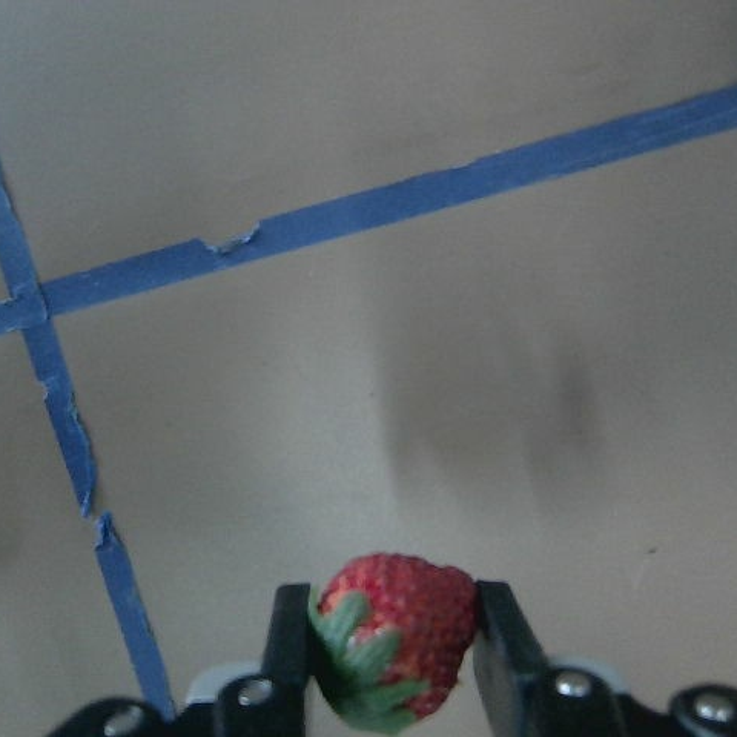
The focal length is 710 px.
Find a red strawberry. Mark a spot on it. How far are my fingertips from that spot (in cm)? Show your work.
Where the fingertips would meet: pixel (392, 627), depth ≈ 16.0 cm
Red strawberry: pixel (392, 618), depth ≈ 12.6 cm
Forward = object depth - fingertip depth = 12.6 - 16.0 = -3.4 cm
Right of the fingertips ≈ -0.3 cm
Down from the fingertips ≈ -1.4 cm
Straight-line distance = √(forward² + right² + down²) = √((-3.4)² + (-0.3)² + (-1.4)²) = 3.7 cm
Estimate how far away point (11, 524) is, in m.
0.214
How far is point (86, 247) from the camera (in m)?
0.196
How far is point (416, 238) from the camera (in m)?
0.186
